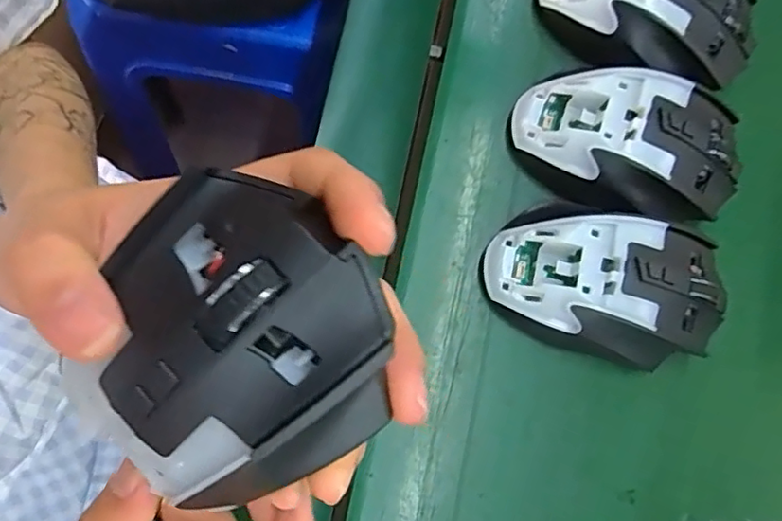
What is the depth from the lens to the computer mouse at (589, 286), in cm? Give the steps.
Opposite edges: (486, 246), (724, 316)
Physical size across the view ≈ 12.3 cm
Size in the image = √((724 - 486)² + (316 - 246)²) = 248 px
Focal length ≈ 590 px
Depth = focal length × physical size / size in the image = 590 × 12.3 / 248 = 29.3 cm
